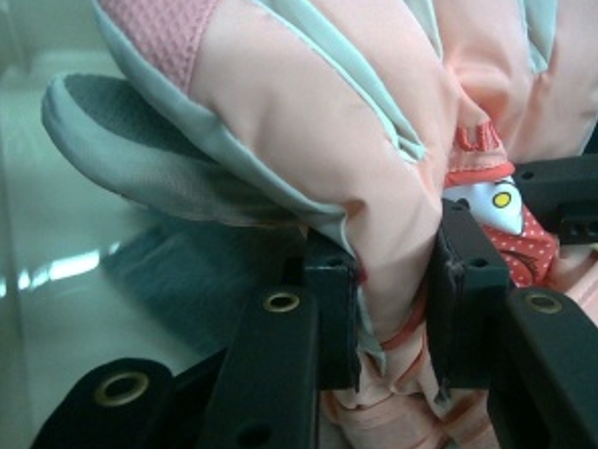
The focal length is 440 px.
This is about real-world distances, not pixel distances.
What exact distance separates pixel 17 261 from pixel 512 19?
17.7 centimetres

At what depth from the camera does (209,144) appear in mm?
77

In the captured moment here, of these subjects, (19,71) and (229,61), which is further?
(19,71)

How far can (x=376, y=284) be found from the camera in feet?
0.27

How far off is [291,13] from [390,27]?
17mm

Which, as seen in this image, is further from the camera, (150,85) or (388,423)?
(388,423)

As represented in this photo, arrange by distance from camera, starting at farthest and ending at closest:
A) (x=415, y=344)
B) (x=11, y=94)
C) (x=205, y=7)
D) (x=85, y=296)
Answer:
(x=11, y=94) > (x=85, y=296) > (x=415, y=344) > (x=205, y=7)

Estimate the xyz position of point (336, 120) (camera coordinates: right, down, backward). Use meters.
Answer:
(0.006, -0.017, -0.072)

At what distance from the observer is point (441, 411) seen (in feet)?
0.33

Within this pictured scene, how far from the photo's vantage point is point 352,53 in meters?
0.07

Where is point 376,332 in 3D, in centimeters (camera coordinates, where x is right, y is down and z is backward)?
(1.6, 2.2, -9.0)

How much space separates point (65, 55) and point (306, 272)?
191 mm

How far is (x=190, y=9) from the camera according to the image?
70mm

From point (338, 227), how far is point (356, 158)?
0.01m

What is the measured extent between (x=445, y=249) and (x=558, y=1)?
0.05 meters

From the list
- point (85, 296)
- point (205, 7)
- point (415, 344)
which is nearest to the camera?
point (205, 7)

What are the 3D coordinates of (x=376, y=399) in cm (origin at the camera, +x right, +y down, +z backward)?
(1.8, 4.1, -10.1)

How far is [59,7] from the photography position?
0.629ft

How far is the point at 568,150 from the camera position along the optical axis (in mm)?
95

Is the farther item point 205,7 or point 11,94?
point 11,94

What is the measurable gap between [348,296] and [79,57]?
0.642ft

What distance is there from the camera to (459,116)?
3.32 inches

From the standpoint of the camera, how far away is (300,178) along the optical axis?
75mm
